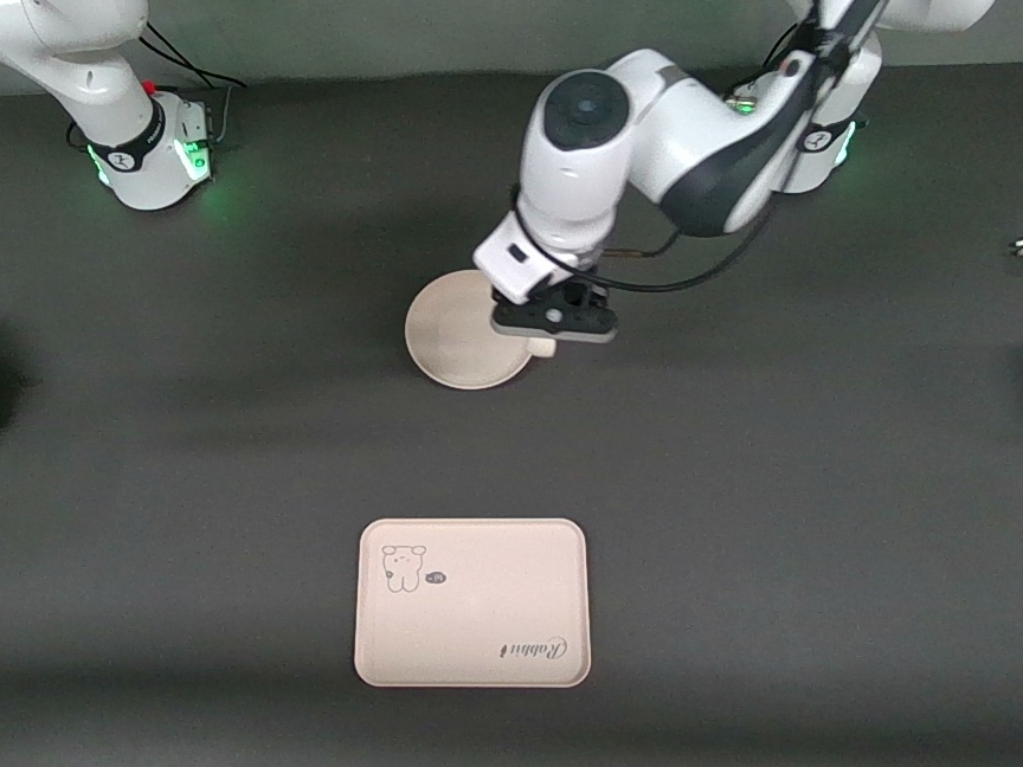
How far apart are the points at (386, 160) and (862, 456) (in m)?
0.852
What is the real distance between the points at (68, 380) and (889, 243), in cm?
127.0
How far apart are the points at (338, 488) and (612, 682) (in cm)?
44.9
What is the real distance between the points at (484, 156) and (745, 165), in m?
0.725
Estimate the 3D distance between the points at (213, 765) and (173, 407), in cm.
49.9
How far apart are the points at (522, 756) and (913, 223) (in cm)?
98.8
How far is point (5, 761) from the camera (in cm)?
98.2
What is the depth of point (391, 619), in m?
1.021
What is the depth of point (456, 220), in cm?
122.3
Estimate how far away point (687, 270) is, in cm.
118.3
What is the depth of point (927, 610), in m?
0.995
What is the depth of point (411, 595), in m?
1.032
